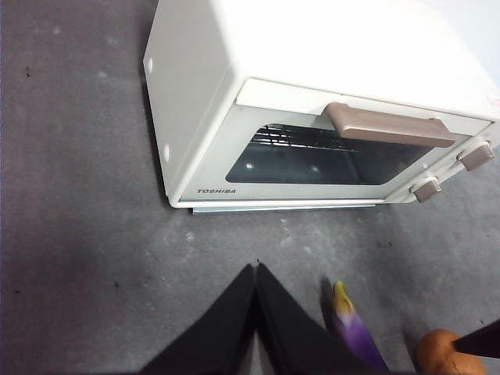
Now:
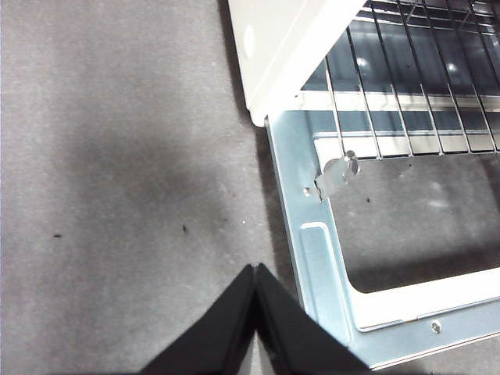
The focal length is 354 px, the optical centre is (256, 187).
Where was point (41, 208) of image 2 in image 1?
[5, 271]
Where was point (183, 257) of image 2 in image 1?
[114, 306]
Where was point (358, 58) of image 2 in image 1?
[247, 163]
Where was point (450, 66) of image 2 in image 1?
[314, 168]
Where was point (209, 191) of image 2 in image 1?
[137, 256]
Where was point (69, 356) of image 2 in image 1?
out of view
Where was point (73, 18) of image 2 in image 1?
[37, 136]
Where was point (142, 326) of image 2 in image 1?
[80, 358]
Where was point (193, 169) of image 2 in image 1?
[125, 240]
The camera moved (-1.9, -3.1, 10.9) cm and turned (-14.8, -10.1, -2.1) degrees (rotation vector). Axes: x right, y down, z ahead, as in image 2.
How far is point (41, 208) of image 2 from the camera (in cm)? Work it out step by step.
Same point in image 1: (5, 271)
Lens distortion: small
With the camera's turn undone = (5, 271) rotated by (14.8, 10.1, 2.1) degrees = (93, 167)
Parallax in x = 93 - 41 = 52 px
Pixels from centre = 93 - 256 = -163 px
Depth = (focal length * move right - pixels from centre * move ahead) / parallax = (354 * (-1.9) - (-163) * 10.9) / 52 = (-672.6 - (-1776.7)) / 52 = 1104.1 / 52 = 21.2 cm
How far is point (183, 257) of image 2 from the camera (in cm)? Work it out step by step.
Same point in image 1: (114, 306)
Lens distortion: small
With the camera's turn undone = (114, 306) rotated by (14.8, 10.1, 2.1) degrees = (185, 203)
Parallax in y = 203 - 257 = -54 px
Pixels from centre = 203 - 187 = 16 px
Depth = (focal length * move down - pixels from centre * move ahead) / parallax = (354 * (-3.1) - 16 * 10.9) / (-54) = (-1097.4 - 174.4) / (-54) = -1271.8 / (-54) = 23.6 cm
